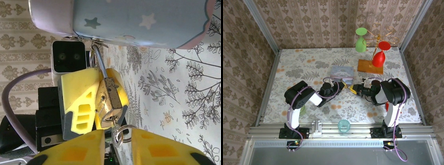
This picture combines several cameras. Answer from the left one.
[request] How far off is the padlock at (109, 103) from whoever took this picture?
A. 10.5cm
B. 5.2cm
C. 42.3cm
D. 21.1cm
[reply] A. 10.5cm
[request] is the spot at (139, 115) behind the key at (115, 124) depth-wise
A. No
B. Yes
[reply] B. Yes
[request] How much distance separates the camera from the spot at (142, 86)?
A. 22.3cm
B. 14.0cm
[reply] A. 22.3cm
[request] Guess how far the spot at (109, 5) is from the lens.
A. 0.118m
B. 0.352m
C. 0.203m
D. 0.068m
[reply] D. 0.068m
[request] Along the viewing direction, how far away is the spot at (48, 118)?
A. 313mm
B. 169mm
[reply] B. 169mm
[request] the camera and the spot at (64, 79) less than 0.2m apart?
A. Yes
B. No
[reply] A. Yes
